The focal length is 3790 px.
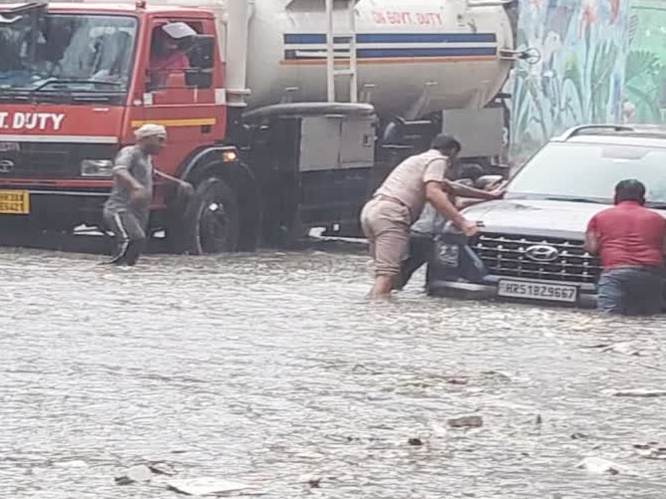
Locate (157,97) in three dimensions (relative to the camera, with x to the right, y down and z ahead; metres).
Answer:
(-1.57, -1.36, 33.81)

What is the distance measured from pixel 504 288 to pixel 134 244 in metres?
5.68

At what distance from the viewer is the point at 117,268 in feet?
105

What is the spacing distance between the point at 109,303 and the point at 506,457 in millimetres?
10870

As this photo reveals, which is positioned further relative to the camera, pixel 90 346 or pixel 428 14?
pixel 428 14

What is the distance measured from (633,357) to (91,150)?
430 inches

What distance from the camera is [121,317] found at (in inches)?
995

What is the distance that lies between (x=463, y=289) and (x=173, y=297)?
7.02 feet

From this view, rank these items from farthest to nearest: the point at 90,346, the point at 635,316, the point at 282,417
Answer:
the point at 635,316, the point at 90,346, the point at 282,417

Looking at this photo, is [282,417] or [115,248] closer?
[282,417]

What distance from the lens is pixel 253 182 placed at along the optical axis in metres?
36.4

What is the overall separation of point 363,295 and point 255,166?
739 cm

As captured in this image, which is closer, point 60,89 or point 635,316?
point 635,316

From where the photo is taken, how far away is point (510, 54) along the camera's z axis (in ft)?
143

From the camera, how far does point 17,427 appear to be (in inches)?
657

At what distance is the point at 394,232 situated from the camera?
28787 mm

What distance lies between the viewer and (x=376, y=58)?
38.9 meters

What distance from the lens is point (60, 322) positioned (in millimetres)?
24392

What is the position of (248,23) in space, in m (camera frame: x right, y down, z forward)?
(-0.80, -2.14, 35.89)

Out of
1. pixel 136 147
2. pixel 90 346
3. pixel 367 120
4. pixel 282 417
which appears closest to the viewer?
pixel 282 417

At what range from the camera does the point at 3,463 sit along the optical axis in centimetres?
1512

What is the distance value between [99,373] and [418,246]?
9.12 metres

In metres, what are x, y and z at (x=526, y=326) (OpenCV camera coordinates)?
(1.30, 0.51, 25.41)
